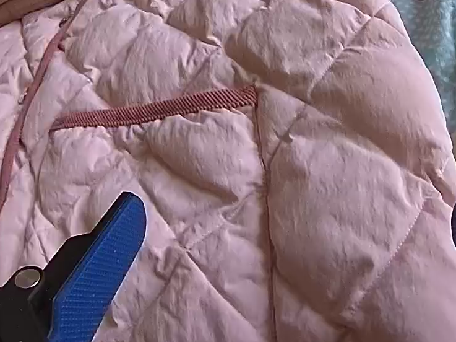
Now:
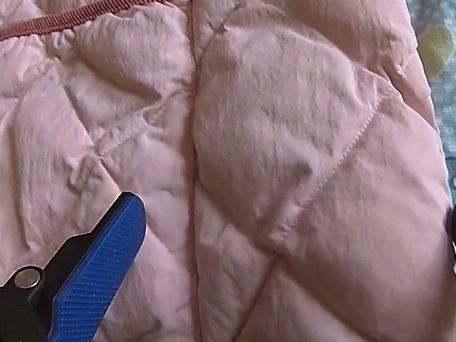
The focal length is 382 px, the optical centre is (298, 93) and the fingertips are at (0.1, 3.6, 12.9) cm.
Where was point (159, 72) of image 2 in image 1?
[234, 176]
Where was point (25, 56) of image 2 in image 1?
[94, 147]
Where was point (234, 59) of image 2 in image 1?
[303, 169]
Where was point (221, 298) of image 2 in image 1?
out of view
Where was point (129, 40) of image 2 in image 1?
[203, 145]
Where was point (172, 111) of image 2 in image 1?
[248, 210]
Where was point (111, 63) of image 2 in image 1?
[187, 165]
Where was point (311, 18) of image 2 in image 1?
[365, 130]
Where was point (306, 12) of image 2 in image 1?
[360, 124]
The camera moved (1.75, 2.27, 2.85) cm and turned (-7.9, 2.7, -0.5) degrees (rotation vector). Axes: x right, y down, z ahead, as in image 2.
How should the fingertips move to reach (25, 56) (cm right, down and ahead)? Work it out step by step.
In image 1: (94, 147)
Lens distortion: too large to triangulate
Depth by eye ≈ 16.3 cm
Right of the camera ≈ -14.5 cm
Down from the camera ≈ -2.0 cm
From the fingertips = (right, down, depth) - fingertips = (-14.5, -2.0, 16.3) - (0.1, 3.6, 12.9) = (-14.6, -5.6, 3.4) cm
Would the fingertips close on that exact spot? no
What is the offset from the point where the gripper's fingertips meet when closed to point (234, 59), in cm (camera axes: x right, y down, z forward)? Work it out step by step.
In image 1: (303, 169)
Lens distortion: small
Without the rotation = (303, 169) rotated by (7.9, -2.7, 0.5) degrees = (285, 115)
Parallax in y = 115 - 59 = 56 px
Pixels from centre = 115 - 93 = 22 px
Depth = (focal length × move down - pixels from centre × move ahead) / parallax = (382 × 2.27 - 22 × 2.85) / 56 = (867.14 - 62.7) / 56 = 804.44 / 56 = 14.4 cm
Right of the camera = (x - centre x) × depth / focal length = (234 - 298) × 14.4 / 382 = -2.4 cm
Down from the camera = (y - centre y) × depth / focal length = (59 - 93) × 14.4 / 382 = -1.3 cm
From the fingertips = (right, down, depth) - fingertips = (-2.4, -1.3, 14.4) - (0.1, 3.6, 12.9) = (-2.5, -4.9, 1.5) cm
Would the fingertips close on that exact spot? no
